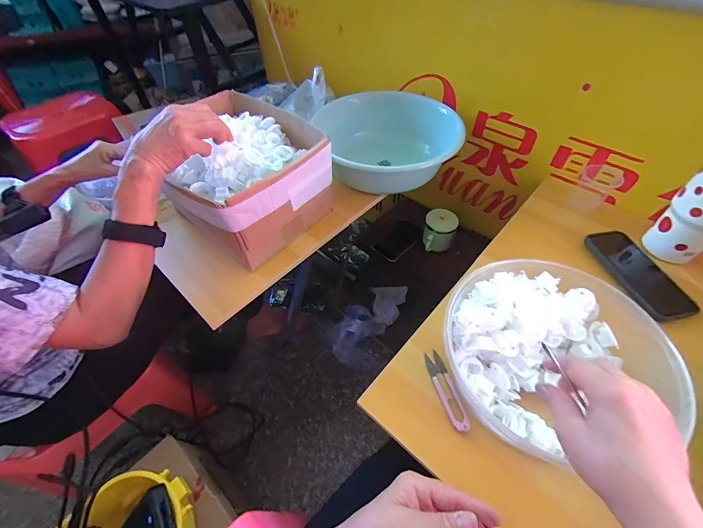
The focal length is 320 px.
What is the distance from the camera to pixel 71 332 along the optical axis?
380 mm

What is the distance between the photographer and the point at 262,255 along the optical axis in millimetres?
532

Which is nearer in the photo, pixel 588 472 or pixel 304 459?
pixel 588 472

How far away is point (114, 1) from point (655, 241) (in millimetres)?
1931

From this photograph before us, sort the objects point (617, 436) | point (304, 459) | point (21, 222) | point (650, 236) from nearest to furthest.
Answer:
point (617, 436)
point (650, 236)
point (21, 222)
point (304, 459)

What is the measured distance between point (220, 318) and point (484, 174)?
2.144 feet

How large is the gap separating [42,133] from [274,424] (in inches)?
44.97

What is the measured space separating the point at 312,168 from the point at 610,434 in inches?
17.95

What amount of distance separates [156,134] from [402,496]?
48.9 cm

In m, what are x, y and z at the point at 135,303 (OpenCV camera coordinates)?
(-0.288, 0.053, 0.428)

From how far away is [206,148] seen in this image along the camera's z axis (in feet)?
1.470

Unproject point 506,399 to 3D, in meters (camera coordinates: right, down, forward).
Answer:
(0.187, 0.163, 0.384)

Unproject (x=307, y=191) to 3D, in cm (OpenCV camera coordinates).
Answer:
(-7.1, -11.7, 52.1)

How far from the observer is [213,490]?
574 millimetres

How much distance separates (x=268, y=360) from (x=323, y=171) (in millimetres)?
672

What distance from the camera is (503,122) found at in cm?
65.9

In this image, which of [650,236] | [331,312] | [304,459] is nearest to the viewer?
[650,236]

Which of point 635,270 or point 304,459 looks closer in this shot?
point 635,270

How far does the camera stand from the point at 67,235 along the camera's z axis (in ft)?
2.380

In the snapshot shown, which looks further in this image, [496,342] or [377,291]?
[377,291]

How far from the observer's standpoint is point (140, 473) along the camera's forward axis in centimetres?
49.1

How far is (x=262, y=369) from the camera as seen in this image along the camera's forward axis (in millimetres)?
966

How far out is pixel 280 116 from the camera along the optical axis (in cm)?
58.6
